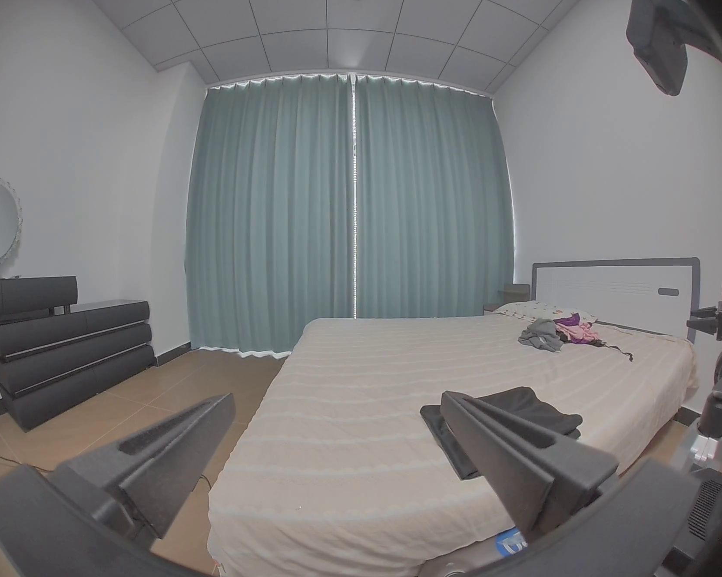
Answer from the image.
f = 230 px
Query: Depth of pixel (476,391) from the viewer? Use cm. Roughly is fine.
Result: 56 cm
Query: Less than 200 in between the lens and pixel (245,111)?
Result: Yes
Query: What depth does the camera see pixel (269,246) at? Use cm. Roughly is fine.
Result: 188 cm
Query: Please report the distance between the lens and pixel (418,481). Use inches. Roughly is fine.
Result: 11 in
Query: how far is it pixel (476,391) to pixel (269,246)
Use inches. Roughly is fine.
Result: 73 in
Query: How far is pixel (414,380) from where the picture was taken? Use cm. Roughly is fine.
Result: 64 cm
